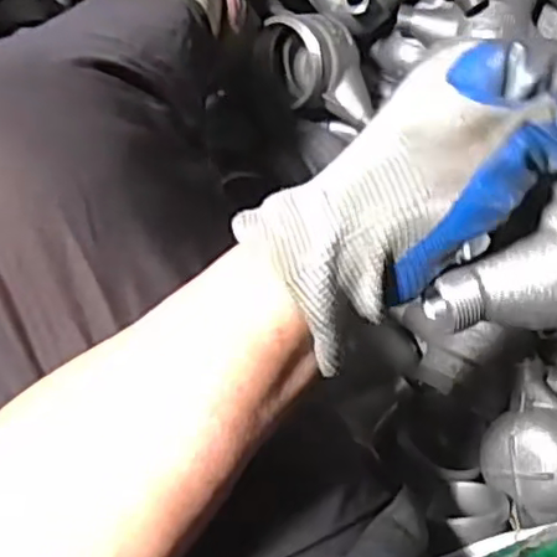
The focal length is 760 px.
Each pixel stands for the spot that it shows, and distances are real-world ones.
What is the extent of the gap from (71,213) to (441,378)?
0.338 m

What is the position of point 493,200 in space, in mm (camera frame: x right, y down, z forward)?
(71, -26, 244)

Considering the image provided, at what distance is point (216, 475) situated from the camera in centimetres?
27.8

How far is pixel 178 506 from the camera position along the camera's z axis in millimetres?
273

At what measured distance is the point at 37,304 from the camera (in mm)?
305

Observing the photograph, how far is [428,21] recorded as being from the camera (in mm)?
704

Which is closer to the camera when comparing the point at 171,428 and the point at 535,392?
the point at 171,428

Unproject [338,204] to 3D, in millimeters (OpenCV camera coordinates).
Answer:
(20, -24, 251)

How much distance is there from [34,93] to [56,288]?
0.240ft

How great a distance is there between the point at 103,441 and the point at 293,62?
54.2 centimetres

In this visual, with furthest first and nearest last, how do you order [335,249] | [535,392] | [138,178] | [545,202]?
[535,392]
[138,178]
[545,202]
[335,249]

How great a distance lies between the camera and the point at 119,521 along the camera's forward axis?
26.7 centimetres

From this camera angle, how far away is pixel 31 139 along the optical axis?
301 mm

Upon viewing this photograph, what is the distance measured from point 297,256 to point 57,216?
0.100 metres

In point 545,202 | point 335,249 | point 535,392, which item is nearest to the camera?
point 335,249

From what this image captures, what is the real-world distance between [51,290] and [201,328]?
0.064 meters

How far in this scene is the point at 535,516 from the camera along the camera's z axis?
50.3 centimetres

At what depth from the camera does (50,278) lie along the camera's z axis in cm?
30.2

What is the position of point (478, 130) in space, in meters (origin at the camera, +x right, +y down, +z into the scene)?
(0.064, -0.047, 0.238)

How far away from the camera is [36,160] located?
29.9cm

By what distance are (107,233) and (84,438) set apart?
78 mm

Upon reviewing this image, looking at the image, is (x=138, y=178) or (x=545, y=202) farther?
(x=138, y=178)
